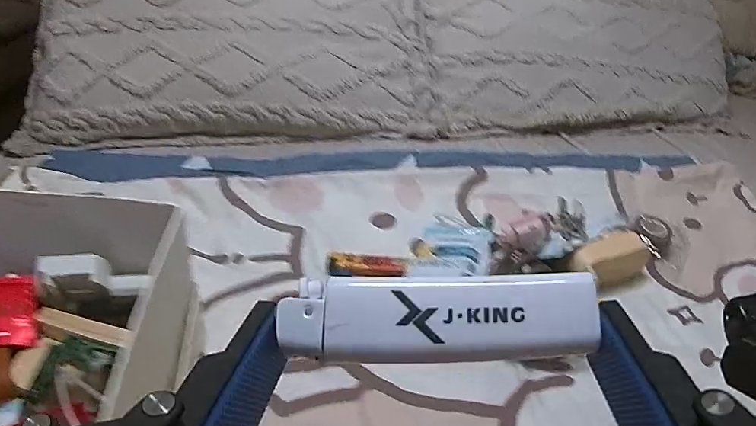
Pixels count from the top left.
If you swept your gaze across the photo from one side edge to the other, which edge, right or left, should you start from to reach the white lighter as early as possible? right
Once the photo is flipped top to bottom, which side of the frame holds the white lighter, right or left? right
